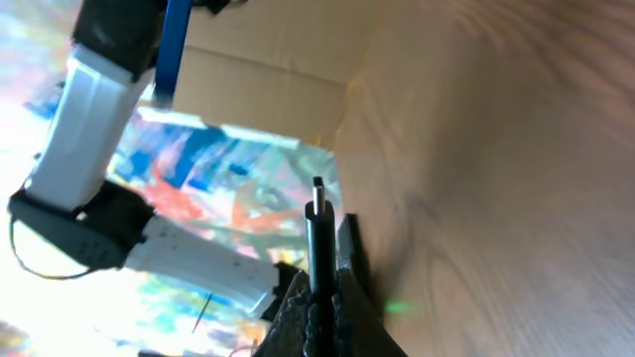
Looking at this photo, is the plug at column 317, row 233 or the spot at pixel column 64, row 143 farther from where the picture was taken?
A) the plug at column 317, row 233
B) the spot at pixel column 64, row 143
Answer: B
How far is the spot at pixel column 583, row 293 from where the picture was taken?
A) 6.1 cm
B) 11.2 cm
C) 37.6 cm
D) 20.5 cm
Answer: D
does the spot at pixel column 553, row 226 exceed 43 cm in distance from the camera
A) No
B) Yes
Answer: A
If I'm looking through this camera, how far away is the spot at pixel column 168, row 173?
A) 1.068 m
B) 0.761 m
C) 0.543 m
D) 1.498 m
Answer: A
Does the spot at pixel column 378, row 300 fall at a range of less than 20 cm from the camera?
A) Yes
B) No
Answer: B
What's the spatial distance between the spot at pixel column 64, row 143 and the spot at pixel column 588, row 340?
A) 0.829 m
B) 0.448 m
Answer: B
